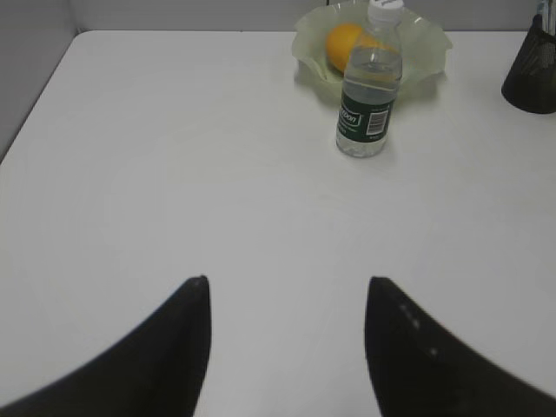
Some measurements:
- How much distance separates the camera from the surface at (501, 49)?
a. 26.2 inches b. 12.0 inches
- a. 26.2 inches
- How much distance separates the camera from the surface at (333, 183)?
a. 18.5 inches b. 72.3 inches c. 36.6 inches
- a. 18.5 inches
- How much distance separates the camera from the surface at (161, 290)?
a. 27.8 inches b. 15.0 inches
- b. 15.0 inches
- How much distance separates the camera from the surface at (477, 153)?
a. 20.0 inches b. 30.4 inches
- a. 20.0 inches
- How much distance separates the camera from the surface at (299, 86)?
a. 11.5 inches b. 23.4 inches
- b. 23.4 inches
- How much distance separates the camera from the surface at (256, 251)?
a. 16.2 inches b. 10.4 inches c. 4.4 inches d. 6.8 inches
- a. 16.2 inches
